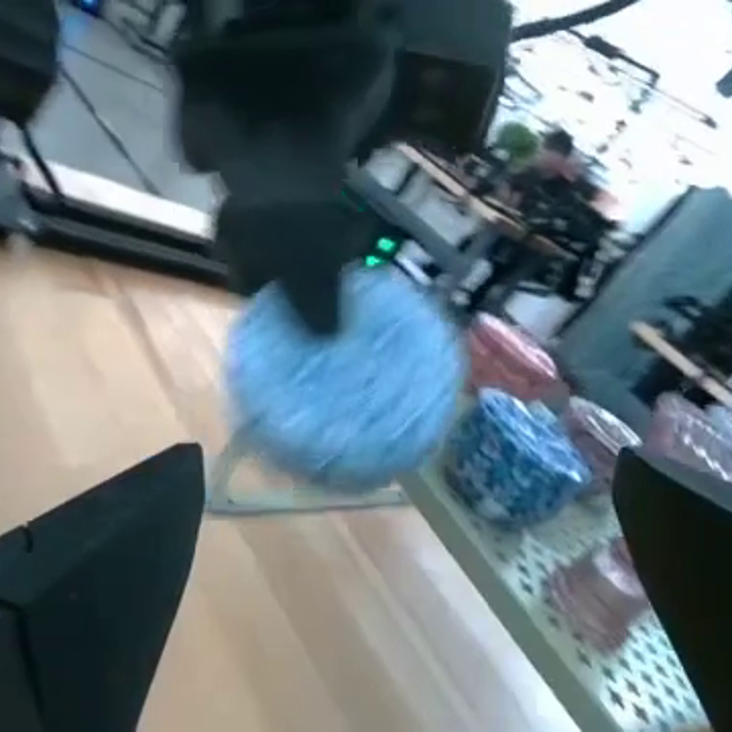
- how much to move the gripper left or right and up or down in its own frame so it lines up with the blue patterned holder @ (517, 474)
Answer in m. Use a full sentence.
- Aligning the claw with the blue patterned holder @ (517, 474) in the gripper's frame takes 0.062 m to the right and 0.096 m down.
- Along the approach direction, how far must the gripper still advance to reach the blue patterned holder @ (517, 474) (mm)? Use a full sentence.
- Projected onto the approach axis, the distance from the fingertips to the blue patterned holder @ (517, 474) comes to 164 mm.
